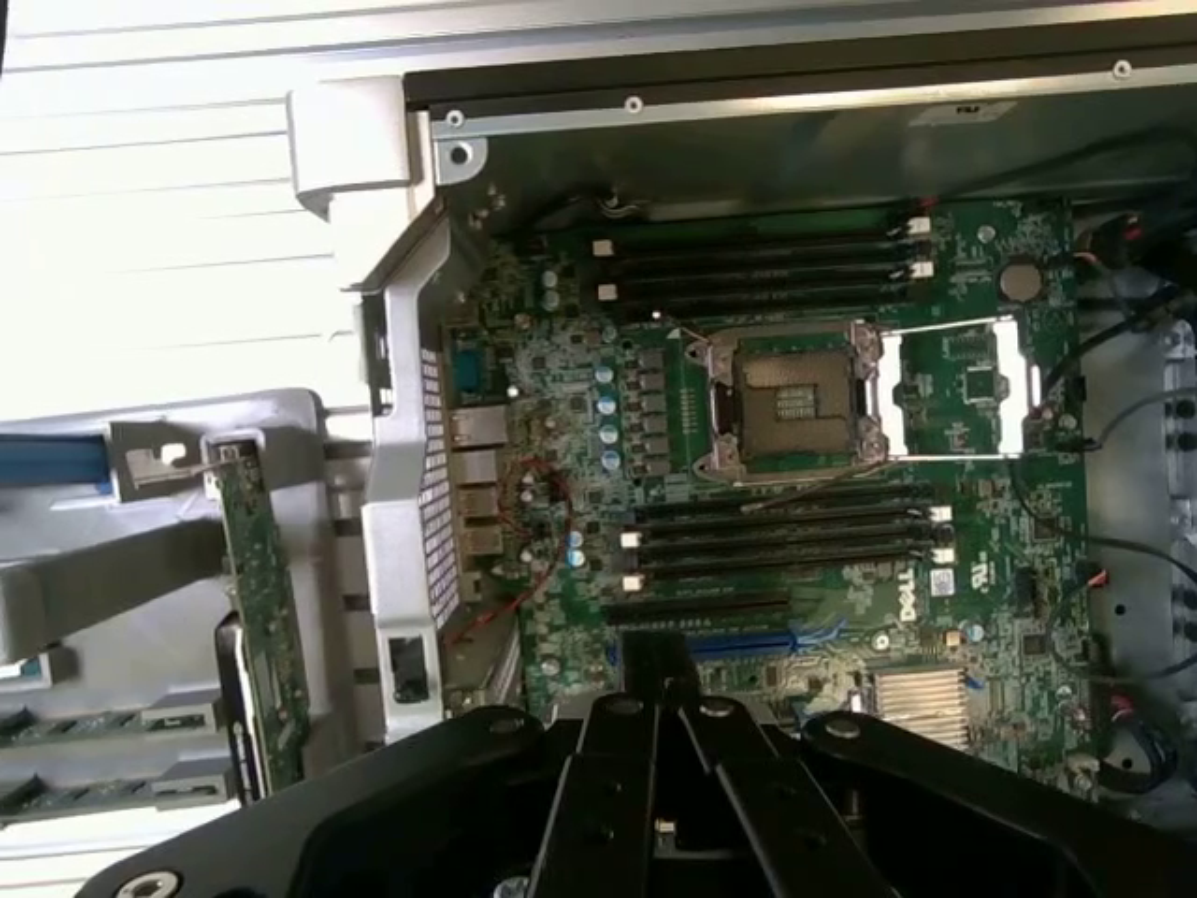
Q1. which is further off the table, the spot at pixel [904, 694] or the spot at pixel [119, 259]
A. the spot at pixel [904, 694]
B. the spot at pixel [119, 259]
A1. A. the spot at pixel [904, 694]

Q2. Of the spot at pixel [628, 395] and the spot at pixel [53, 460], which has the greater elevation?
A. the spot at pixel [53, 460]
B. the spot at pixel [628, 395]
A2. A. the spot at pixel [53, 460]

